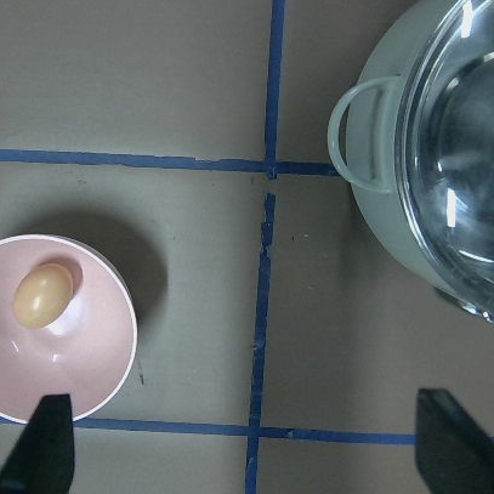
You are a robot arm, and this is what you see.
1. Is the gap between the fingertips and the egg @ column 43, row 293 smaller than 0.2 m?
no
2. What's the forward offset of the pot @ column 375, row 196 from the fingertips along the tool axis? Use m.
0.23 m from the fingertips.
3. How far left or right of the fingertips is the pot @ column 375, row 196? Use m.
Roughly 0.11 m right.
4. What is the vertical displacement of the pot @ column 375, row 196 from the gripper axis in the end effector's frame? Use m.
Approximately 0.04 m up.
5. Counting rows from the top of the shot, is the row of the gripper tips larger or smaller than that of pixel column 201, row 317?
The row number is larger for the gripper tips.
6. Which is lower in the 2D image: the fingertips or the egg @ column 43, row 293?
In the 2D image, the fingertips appear lower than the egg @ column 43, row 293.
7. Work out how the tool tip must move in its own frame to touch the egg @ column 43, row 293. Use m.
Shift 0.14 m left, 0.05 m down and 0.28 m forward.
